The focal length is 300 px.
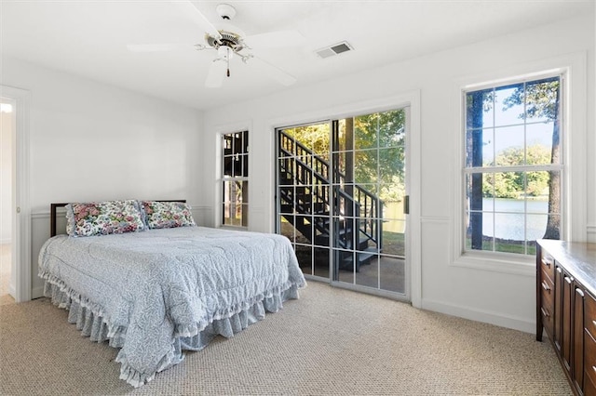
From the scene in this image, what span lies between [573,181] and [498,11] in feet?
4.69

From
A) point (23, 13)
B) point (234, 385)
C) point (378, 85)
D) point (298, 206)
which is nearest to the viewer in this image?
point (234, 385)

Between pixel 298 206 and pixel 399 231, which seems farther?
pixel 298 206

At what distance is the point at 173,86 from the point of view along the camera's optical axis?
381cm

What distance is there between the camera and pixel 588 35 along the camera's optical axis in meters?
2.25

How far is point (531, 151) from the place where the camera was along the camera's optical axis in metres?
2.53

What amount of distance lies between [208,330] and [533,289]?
104 inches

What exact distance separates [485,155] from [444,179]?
408 mm

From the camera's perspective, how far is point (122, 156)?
12.7ft

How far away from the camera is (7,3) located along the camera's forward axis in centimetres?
214

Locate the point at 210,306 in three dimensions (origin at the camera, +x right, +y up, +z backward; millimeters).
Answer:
(-638, -794, -2160)

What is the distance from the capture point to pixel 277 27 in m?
2.40

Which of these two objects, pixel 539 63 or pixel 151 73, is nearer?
pixel 539 63

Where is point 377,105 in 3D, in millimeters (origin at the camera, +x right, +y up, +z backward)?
(869, 1012, -3221)

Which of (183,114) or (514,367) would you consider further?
(183,114)

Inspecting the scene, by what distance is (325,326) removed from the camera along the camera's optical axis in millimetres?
2520

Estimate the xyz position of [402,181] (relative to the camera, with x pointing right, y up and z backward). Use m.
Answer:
(1.13, 0.18, -3.17)

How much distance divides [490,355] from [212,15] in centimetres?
320

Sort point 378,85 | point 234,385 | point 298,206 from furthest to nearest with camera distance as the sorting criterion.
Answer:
point 298,206
point 378,85
point 234,385

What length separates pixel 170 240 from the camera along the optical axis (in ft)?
9.11

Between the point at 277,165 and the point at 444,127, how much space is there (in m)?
2.18

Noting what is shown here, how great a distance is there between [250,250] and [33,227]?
8.15 ft

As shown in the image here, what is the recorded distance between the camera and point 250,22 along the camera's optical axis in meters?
2.34
